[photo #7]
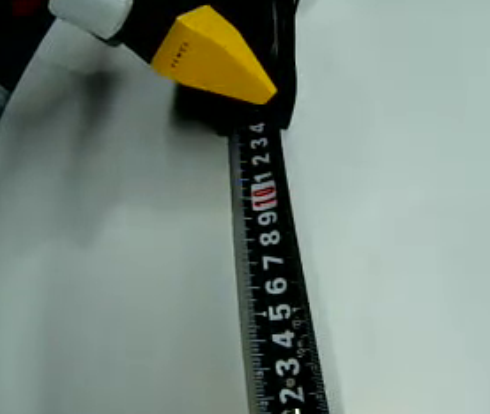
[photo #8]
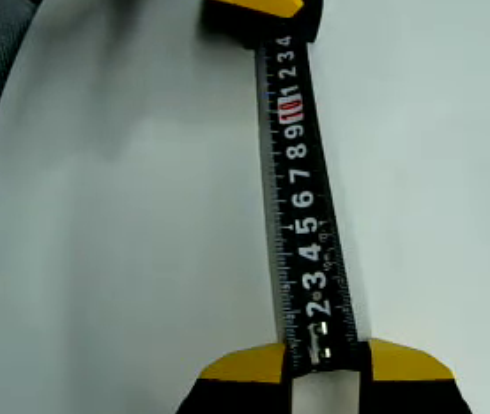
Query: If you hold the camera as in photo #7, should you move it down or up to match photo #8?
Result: Down
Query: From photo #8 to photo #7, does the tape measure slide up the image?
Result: No
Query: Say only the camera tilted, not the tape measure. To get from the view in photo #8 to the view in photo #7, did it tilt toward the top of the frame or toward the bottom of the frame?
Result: Toward the top of the frame
